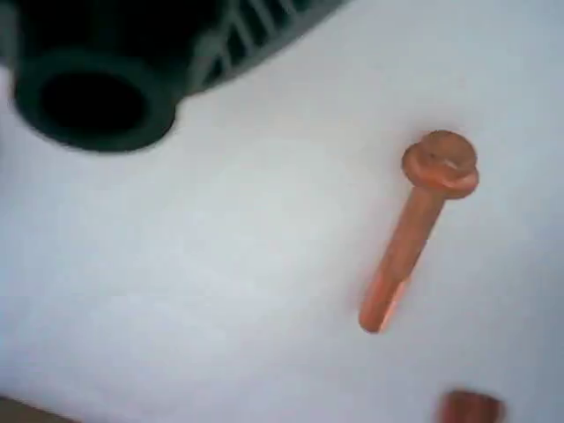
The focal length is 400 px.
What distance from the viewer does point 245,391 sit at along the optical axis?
0.570 feet

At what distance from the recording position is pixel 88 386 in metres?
0.176

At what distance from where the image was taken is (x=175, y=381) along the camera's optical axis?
0.573 ft

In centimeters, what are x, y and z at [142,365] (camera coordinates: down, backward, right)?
(7.0, -17.5, -5.8)

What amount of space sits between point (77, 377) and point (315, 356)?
0.345ft

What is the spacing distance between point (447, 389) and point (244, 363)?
0.381ft

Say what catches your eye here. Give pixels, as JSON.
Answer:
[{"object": "black held sleeve", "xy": [89, 100]}, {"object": "loose bolt", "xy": [414, 239]}]

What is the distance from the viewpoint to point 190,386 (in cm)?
17.4

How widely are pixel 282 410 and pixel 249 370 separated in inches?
0.88

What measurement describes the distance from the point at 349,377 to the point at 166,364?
0.260 ft

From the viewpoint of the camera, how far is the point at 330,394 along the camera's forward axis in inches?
6.90

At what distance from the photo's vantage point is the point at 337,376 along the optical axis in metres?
0.174

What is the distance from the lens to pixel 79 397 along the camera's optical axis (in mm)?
176

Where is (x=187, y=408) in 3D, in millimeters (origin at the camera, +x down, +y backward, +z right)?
(88, -175, -39)

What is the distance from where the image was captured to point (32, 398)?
0.178m
